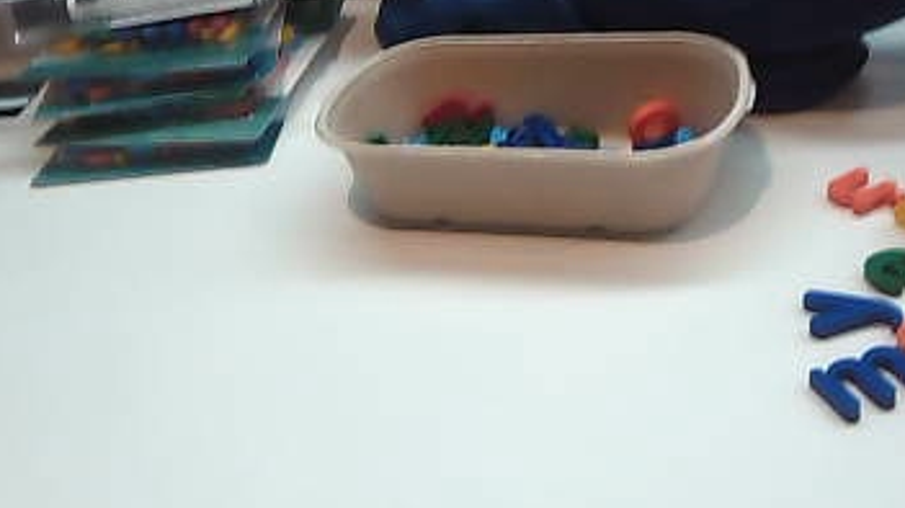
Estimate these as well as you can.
How long is the beige tray at pixel (581, 78) please? Measure in cm. Format: JSON
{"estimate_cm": 17.5}
How far does the camera sit from the beige tray at pixel (581, 78)? Measure in cm. Format: JSON
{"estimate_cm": 56.0}
